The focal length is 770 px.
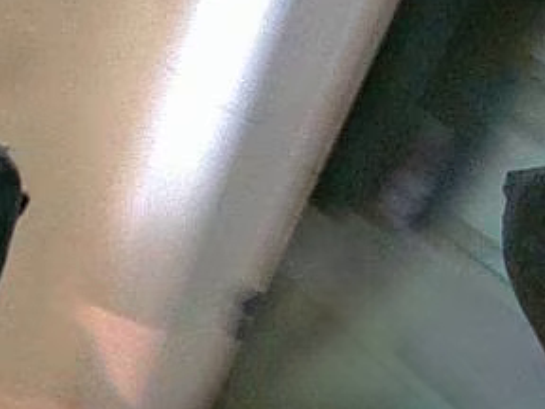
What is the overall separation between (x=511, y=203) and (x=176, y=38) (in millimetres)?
478

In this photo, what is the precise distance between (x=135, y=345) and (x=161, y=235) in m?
0.14

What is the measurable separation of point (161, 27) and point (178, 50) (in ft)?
0.12

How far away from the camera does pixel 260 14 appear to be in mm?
553

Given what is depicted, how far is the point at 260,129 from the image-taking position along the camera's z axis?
62.6cm

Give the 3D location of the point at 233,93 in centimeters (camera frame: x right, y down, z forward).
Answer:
(-3.2, -8.9, 60.3)

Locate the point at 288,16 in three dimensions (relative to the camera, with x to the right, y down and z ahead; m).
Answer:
(0.012, -0.139, 0.553)

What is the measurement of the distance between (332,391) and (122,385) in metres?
0.37

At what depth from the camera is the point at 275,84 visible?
1.957ft

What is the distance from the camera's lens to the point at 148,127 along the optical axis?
1.985 ft

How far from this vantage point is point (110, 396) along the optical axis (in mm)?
818

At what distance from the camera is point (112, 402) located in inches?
32.30

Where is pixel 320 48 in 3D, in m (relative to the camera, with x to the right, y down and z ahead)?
(0.037, -0.122, 0.589)

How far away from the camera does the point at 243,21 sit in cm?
56.1

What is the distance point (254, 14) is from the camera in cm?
55.5

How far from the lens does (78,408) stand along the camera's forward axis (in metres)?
0.84
